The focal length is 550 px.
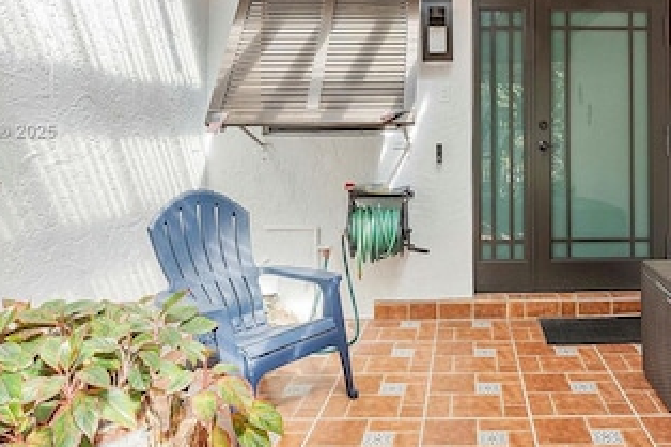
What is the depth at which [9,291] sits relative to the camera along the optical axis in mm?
2587

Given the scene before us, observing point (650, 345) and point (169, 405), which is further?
point (650, 345)

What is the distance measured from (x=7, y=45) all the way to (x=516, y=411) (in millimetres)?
2711

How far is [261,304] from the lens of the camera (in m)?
3.34

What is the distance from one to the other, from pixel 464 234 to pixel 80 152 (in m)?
2.42

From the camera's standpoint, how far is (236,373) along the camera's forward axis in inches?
108

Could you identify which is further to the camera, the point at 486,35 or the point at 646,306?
the point at 486,35

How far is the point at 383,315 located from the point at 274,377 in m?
1.00

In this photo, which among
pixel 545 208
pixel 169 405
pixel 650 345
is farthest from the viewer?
pixel 545 208

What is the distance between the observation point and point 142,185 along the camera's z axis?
3.48 metres

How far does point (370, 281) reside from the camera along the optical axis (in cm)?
420

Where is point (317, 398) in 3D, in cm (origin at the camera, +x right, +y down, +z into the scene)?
(-4, 87, 313)

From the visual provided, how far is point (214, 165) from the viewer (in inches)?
171

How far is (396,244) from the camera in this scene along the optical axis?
382 cm

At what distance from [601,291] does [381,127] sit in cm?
208

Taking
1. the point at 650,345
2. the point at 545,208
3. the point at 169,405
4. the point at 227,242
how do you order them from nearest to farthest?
1. the point at 169,405
2. the point at 650,345
3. the point at 227,242
4. the point at 545,208

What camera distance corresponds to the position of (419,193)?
13.3 feet

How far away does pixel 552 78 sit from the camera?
12.3ft

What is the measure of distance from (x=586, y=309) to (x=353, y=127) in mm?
2095

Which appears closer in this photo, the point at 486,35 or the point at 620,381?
the point at 620,381

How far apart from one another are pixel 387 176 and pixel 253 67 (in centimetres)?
119

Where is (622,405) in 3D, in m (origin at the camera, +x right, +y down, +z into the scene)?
(1.42, 0.90, 2.66)

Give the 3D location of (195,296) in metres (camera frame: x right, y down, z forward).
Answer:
(-0.64, 0.33, 3.08)
